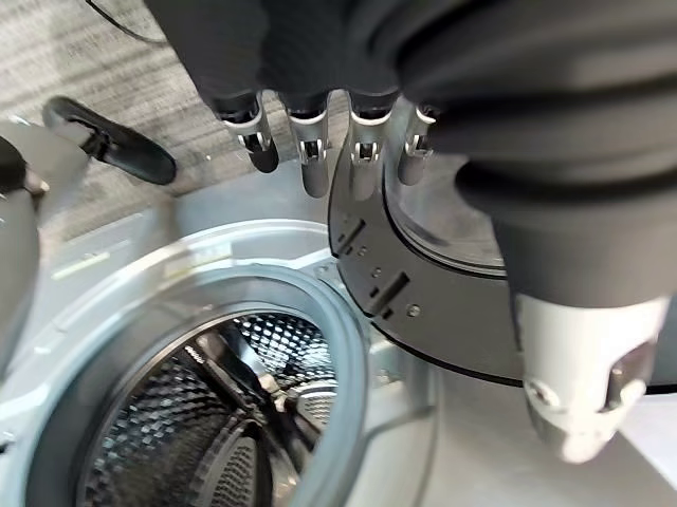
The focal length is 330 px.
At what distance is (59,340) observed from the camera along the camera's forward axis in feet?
1.25

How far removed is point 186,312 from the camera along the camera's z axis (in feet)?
1.41

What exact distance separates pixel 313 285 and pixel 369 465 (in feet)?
0.62

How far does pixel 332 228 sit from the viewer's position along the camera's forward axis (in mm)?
337

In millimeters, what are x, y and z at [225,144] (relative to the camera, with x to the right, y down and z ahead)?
(-214, -229, 590)

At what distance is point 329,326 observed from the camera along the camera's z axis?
311 millimetres

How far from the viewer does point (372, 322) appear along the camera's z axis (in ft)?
0.84

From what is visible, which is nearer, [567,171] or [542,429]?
[567,171]

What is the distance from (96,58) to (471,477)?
66.7 cm

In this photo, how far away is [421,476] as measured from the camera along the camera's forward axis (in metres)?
0.20

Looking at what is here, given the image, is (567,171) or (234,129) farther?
(234,129)

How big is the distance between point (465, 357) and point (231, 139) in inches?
21.88

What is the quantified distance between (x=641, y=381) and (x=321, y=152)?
0.443 feet

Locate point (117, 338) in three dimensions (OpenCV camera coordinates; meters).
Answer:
(-0.273, 0.079, 0.397)

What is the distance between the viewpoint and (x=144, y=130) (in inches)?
21.37

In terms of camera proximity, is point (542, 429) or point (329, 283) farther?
point (329, 283)

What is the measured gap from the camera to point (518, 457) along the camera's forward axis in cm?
19.4

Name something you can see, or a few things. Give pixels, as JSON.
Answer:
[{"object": "drum", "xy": [180, 424]}]
